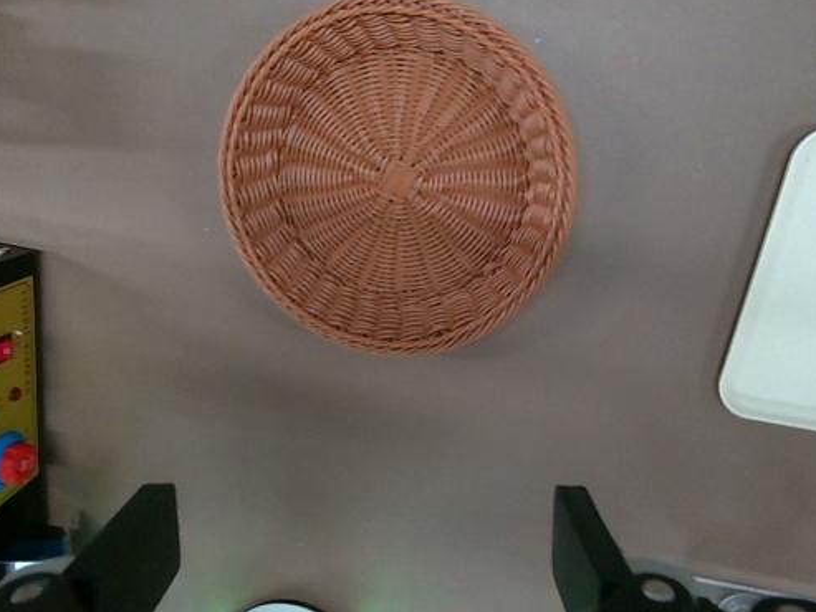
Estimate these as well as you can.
Q: Fingertips to the basket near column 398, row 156: how far?
[A] 77.4 centimeters [B] 140.5 centimeters [C] 42.7 centimeters [D] 255.0 centimeters
A: [C]
